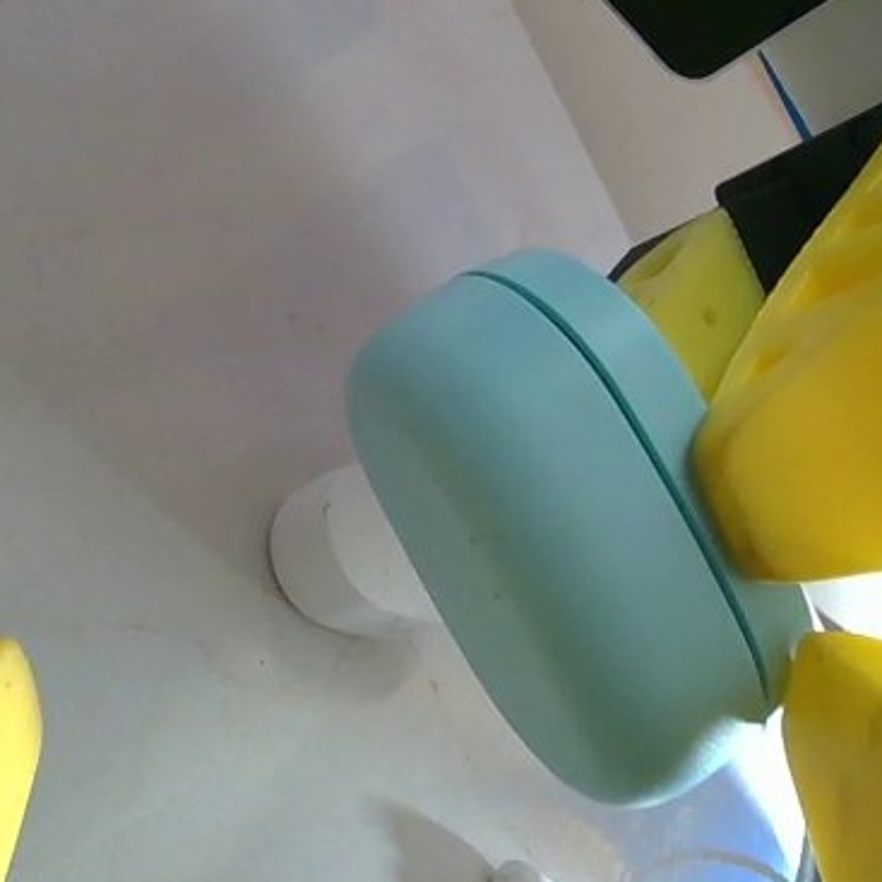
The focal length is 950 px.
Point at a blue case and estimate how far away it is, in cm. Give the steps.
Position in the image: (546, 527)
Edge pixels: (450, 285), (714, 771)
Apparent size = sqrt((714 - 450)**2 + (771 - 285)**2) = 553 px
True size ~ 5.6 cm
Distance from the camera = focal length * true size / apparent size = 950 * 5.6 / 553 = 9.6 cm
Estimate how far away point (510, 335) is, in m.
0.10
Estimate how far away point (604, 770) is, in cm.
9.5
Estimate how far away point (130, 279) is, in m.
0.25
